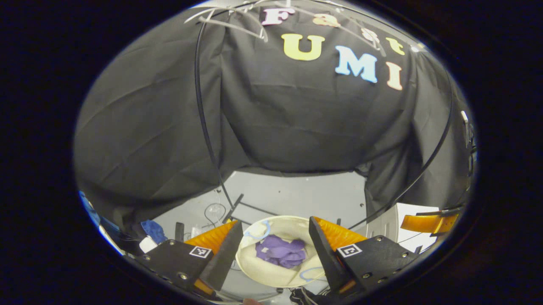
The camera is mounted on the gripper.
[request] From the camera, how far is pixel (337, 189)? Reply in plain English.
[reply] Maybe 44.3 inches.
[request] Measure pixel (366, 137) to pixel (379, 141), straight line. Reply in plain English.
[reply] My estimate is 7.5 inches.
[request] Depth of pixel (379, 141) from the viewer? Reply in plain English.
[reply] I'd say 39.7 inches.
[request] From where this photo was taken, how far away is pixel (349, 167)? Reply in plain English.
[reply] Around 50.7 inches.
[request] Of pixel (168, 142) and pixel (366, 137), which has the smaller depth? Reply in plain English.
[reply] Pixel (168, 142) is closest.
[request] I need to know: is pixel (305, 182) nearer the camera than pixel (309, 61) is? (yes/no)
[reply] No
